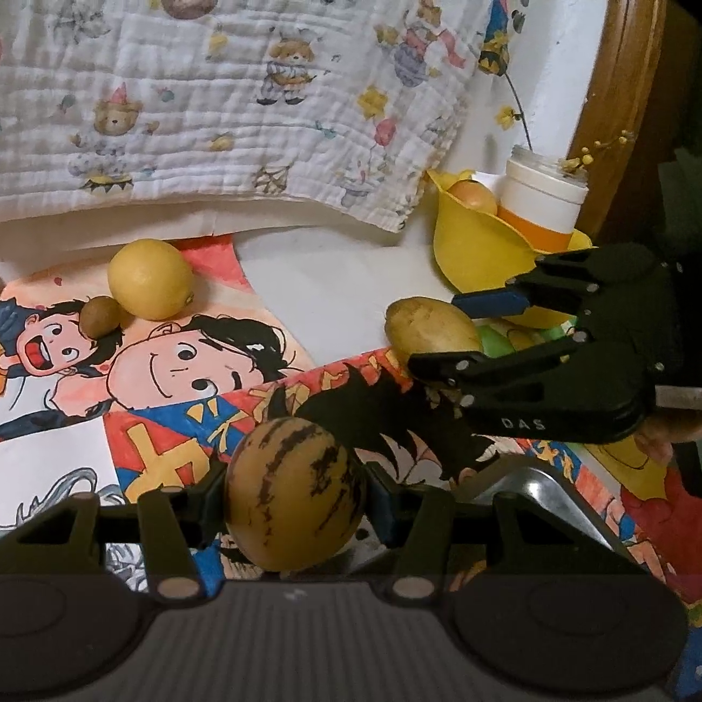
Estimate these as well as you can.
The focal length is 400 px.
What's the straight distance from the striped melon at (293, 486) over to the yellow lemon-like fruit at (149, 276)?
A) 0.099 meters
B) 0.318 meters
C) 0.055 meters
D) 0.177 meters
D

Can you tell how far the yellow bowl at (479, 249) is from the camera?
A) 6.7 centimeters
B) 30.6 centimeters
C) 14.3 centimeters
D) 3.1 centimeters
B

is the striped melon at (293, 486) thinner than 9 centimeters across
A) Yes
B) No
A

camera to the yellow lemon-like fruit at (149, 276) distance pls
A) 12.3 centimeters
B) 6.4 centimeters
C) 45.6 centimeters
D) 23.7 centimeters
D

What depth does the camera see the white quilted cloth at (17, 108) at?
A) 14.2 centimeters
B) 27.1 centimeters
A

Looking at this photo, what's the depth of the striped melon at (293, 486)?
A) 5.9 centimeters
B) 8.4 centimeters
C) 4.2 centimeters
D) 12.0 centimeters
D

